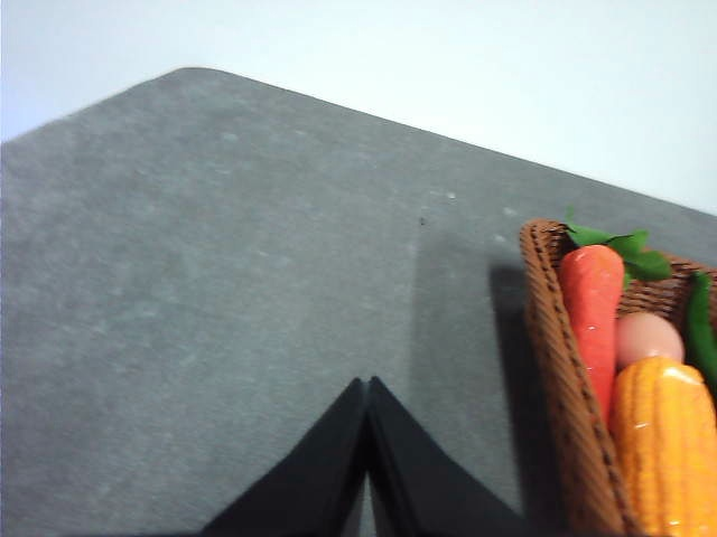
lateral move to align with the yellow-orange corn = 0.142m right
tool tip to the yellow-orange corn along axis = 0.103m
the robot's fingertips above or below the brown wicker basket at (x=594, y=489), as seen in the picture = Above
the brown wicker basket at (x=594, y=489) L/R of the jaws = Right
